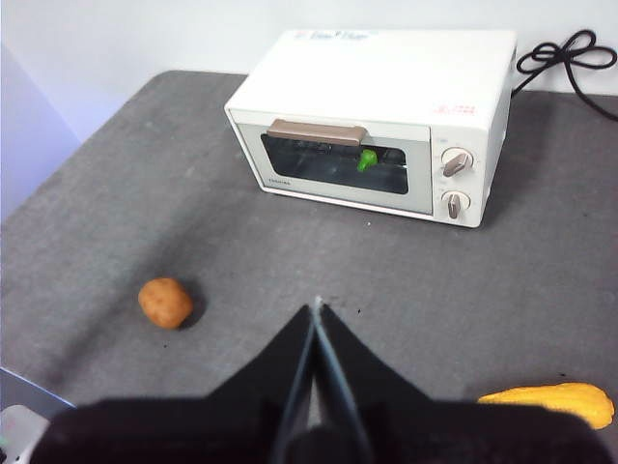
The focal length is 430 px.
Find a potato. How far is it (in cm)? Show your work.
Pixel: (165, 303)
Opposite edges: (146, 281), (185, 323)
Apparent size = √((185 - 146)² + (323 - 281)²) = 57 px
True size ≈ 8.4 cm
Distance from the camera = focal length · true size / apparent size = 430 · 8.4 / 57 = 63.4 cm
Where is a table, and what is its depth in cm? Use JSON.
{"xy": [242, 251], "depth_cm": 70.4}
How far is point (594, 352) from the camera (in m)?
0.501
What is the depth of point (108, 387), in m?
0.604
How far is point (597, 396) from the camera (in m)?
0.440
